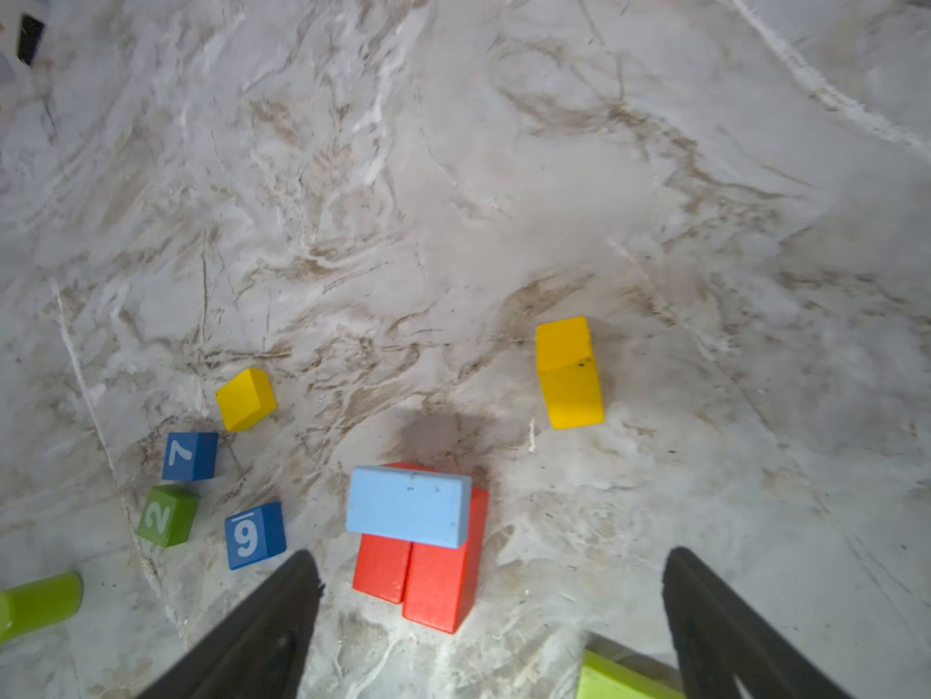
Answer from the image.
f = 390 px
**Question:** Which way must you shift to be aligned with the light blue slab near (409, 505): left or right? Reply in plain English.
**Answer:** Left, as far as I can tell.

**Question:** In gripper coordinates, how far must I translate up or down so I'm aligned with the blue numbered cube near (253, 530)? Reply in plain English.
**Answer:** The gripper should go 4.6 in down.

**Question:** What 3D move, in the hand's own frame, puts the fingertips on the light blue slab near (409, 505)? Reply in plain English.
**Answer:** Move 1.5 in left, 2.4 in down and 2.9 in forward.

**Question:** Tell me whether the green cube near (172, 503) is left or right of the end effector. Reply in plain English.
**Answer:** Confirmed: left.

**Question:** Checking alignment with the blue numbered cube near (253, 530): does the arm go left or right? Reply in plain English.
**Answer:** It's left for the blue numbered cube near (253, 530).

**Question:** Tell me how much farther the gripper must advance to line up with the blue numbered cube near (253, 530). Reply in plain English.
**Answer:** Around 4.3 in to go.

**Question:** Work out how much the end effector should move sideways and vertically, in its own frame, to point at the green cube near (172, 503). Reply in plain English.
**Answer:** The alignment correction needed for the green cube near (172, 503) in the end effector's frame is 8.4 in left and 4.7 in down.

